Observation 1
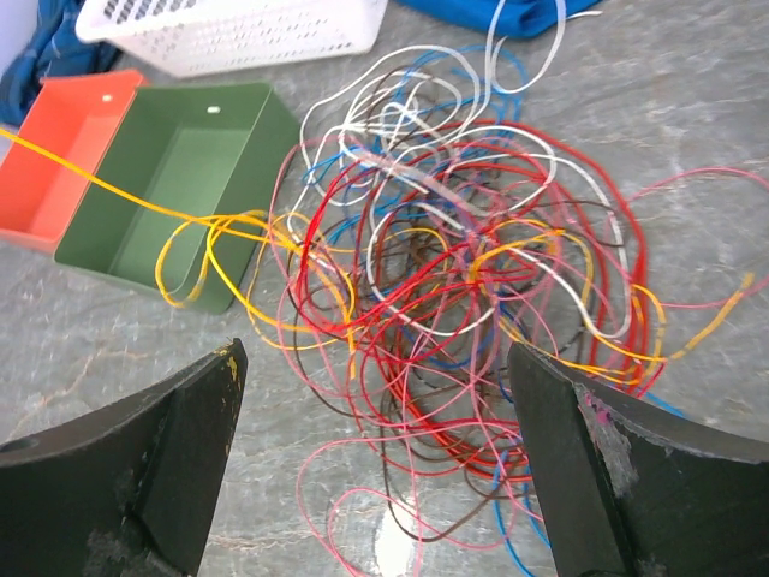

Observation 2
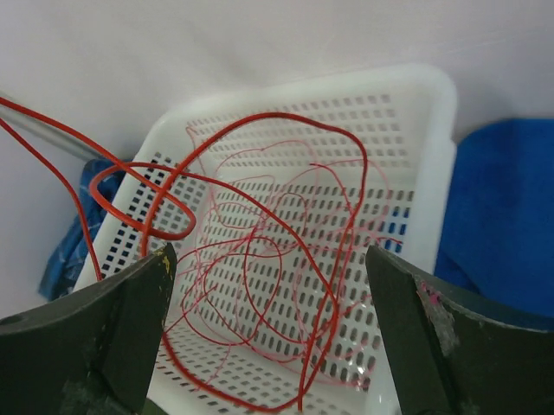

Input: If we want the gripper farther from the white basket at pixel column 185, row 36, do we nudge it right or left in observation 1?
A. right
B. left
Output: A. right
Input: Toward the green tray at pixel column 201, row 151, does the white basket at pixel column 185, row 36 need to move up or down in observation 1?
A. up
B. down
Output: B. down
